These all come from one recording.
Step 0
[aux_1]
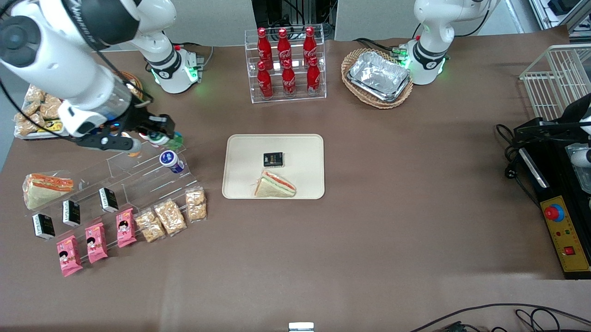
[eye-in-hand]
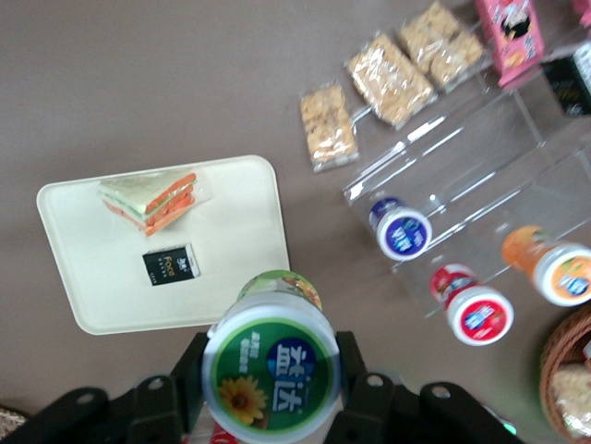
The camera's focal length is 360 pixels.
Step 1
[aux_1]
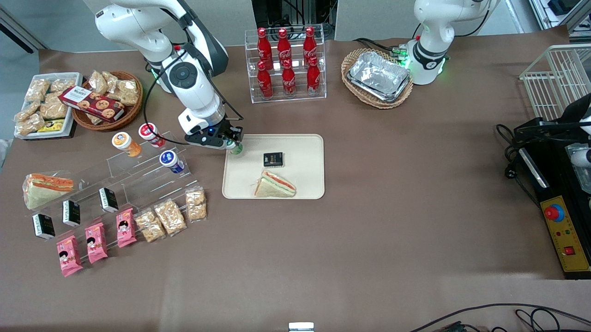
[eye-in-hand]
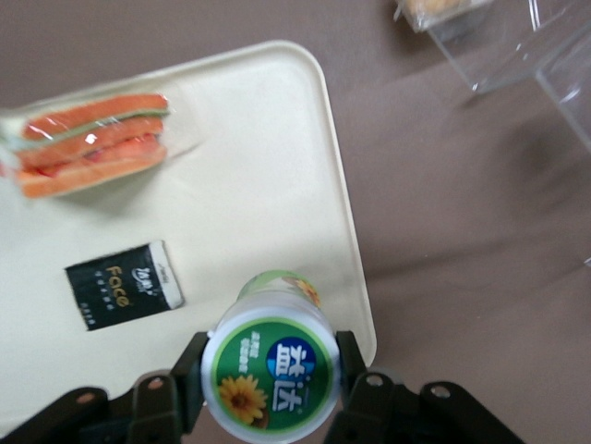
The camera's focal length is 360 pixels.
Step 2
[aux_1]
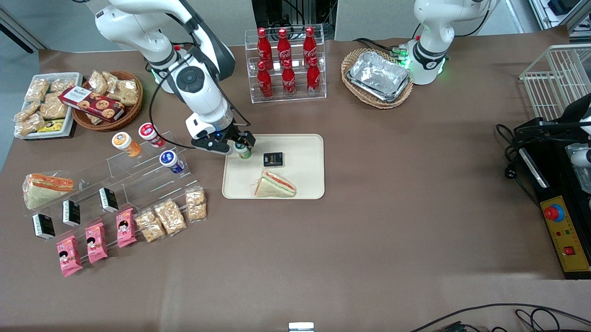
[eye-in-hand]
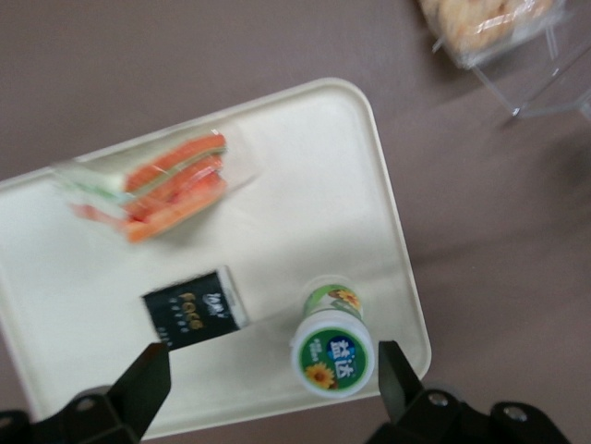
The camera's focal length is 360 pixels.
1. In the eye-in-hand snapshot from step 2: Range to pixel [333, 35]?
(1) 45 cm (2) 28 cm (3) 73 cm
2
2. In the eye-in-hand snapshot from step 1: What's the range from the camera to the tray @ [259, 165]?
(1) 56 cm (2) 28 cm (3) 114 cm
2
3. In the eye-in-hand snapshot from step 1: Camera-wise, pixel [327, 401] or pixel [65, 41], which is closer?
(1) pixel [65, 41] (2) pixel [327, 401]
2
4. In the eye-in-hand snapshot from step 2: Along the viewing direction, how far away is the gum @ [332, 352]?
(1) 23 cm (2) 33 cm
1
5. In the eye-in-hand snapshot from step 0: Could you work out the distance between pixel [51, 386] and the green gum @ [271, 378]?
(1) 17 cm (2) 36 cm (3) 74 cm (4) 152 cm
3
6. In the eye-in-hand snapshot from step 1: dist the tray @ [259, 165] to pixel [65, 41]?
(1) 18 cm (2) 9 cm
1
